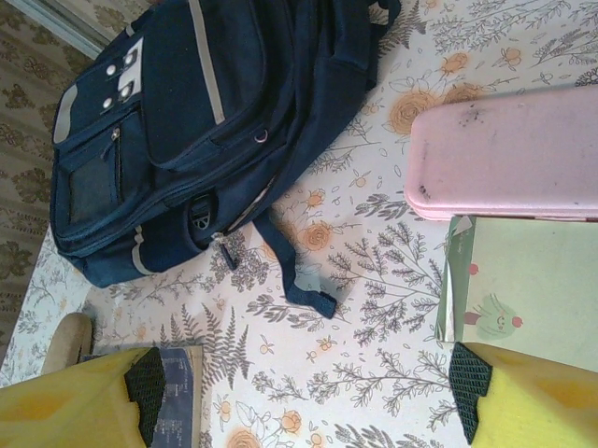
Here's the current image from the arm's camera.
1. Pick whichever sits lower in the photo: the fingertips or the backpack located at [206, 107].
the fingertips
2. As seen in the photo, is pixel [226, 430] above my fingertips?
no
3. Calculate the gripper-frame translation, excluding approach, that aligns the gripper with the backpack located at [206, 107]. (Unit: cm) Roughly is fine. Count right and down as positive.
(-9, -2)
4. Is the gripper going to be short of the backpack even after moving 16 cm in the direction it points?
yes
